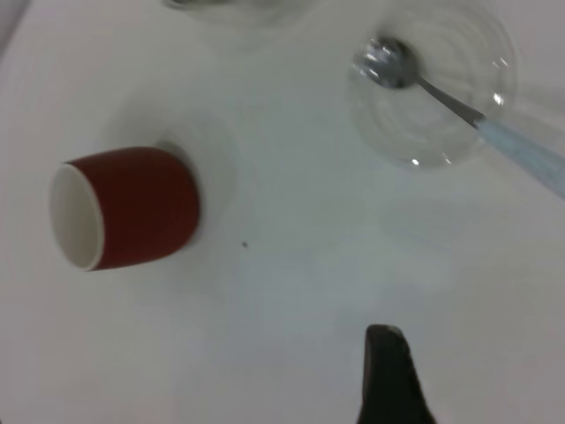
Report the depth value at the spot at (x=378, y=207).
Somewhere near 331 millimeters.
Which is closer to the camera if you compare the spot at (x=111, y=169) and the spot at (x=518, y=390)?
The spot at (x=518, y=390), it seems.
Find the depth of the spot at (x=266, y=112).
Roughly 378 millimeters from the viewpoint.
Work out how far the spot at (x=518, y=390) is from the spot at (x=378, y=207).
Estimated: 127 millimeters.
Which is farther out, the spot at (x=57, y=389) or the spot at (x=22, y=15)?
The spot at (x=57, y=389) is further.
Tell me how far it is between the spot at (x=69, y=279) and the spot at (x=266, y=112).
Looks like 356 millimeters.
